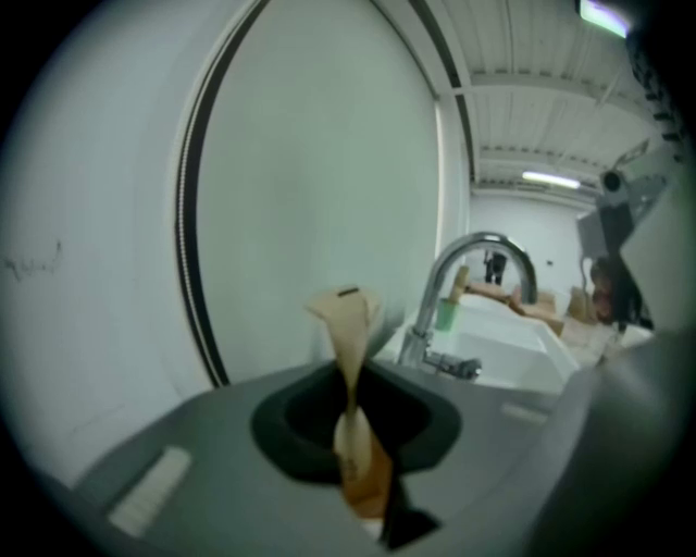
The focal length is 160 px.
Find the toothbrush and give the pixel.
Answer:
(348, 326)

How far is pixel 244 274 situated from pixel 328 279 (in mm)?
173

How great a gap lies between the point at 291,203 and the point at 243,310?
18.3cm

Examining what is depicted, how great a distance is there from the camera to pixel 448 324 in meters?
0.442

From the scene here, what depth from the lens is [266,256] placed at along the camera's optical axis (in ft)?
0.756

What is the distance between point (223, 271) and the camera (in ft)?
0.605

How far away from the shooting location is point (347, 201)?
13.84 inches

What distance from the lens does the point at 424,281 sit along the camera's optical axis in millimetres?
1162

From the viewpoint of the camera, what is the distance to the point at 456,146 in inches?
40.68

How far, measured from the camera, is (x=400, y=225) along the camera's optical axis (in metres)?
0.612

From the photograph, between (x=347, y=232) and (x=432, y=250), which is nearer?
(x=347, y=232)

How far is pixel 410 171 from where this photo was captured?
635 millimetres

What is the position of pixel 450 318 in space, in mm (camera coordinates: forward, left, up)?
(434, -296, -116)

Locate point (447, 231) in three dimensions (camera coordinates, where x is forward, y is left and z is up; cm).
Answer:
(124.3, -82.2, 40.7)

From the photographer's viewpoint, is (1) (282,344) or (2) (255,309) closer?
(2) (255,309)

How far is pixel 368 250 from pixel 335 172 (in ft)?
0.715

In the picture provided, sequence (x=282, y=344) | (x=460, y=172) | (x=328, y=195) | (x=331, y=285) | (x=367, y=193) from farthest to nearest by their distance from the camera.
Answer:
(x=460, y=172) → (x=367, y=193) → (x=331, y=285) → (x=328, y=195) → (x=282, y=344)

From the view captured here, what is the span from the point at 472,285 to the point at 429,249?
1.209m
